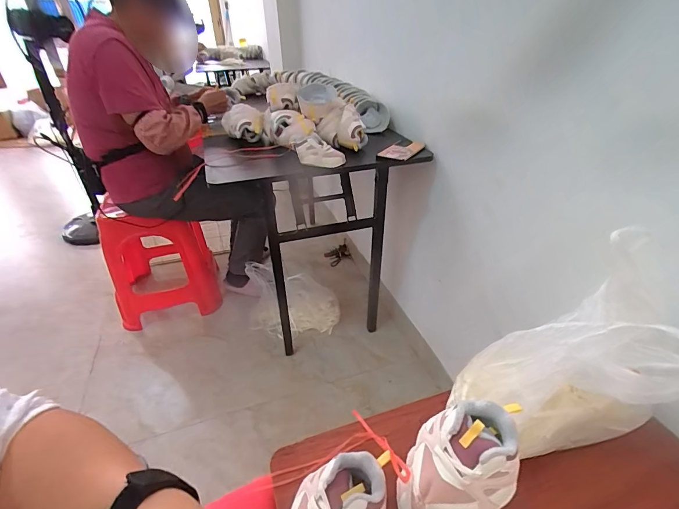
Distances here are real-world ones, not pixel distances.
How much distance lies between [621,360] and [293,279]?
1.091 m

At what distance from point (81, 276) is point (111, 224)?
727mm

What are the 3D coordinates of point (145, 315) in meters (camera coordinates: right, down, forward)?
(-0.796, 0.251, 1.455)

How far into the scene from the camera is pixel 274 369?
4.242 ft

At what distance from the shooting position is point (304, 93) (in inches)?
41.51

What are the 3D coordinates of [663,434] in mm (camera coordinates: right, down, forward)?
(471, 263, 517)

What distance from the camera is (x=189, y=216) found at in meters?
1.304

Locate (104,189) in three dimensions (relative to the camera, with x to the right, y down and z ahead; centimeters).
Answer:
(-84.4, -23.5, 127.5)

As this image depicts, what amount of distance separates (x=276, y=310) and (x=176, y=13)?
1576 mm

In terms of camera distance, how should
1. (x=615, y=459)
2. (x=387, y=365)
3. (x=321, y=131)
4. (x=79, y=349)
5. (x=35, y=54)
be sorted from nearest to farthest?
(x=615, y=459) → (x=321, y=131) → (x=387, y=365) → (x=79, y=349) → (x=35, y=54)

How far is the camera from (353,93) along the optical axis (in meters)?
1.262

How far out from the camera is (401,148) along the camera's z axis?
1.010 metres

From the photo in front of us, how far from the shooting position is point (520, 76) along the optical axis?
979 mm

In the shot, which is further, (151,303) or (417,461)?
(151,303)

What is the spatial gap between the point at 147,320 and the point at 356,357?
0.874 meters

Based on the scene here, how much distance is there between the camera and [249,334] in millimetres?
1452

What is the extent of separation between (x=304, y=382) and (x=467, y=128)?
99.7 cm

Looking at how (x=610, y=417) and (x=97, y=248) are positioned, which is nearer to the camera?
(x=610, y=417)

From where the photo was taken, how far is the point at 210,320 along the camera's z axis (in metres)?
1.519

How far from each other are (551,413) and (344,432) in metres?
0.294

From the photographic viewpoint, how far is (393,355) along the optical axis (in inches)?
50.60

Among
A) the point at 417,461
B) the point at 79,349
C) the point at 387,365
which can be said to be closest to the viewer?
the point at 417,461

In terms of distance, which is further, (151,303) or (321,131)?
(151,303)
